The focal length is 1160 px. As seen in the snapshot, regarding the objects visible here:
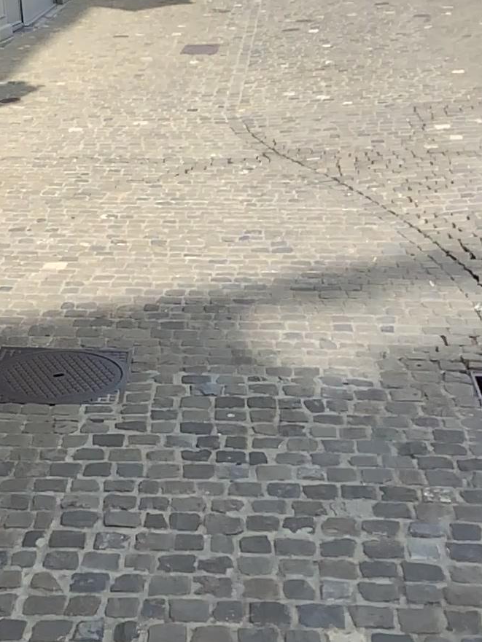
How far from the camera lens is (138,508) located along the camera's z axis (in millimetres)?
3281

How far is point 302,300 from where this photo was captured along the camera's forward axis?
4955 mm

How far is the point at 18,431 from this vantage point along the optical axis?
372 centimetres

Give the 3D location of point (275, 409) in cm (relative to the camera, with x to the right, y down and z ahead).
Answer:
(11, 30, 393)

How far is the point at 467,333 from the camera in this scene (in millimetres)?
4647

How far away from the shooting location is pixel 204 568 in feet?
9.84

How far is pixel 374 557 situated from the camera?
3058 mm

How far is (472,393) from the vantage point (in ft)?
13.4

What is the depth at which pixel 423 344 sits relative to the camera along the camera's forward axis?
4.53m

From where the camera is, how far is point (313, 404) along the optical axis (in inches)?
157
